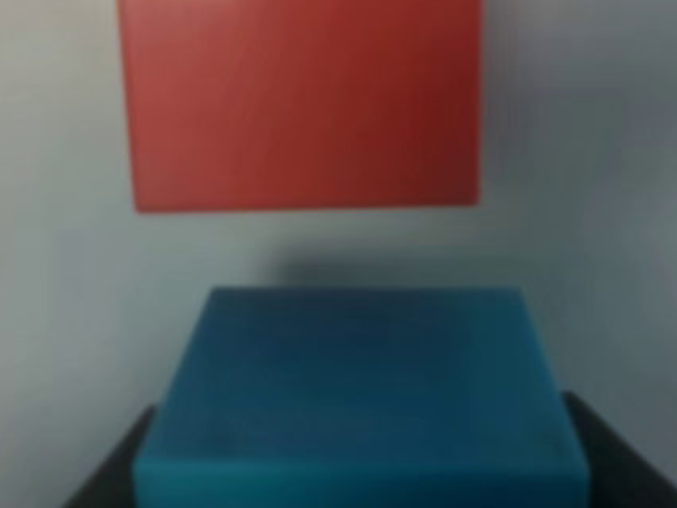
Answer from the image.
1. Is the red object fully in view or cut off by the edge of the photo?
It is cut off by the top edge.
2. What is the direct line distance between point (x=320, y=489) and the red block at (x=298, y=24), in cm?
around 5.2 cm
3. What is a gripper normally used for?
Grasping and holding objects
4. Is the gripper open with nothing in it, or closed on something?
It looks closed on a blue block.
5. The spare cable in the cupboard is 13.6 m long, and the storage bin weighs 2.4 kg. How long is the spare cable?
13.6 m
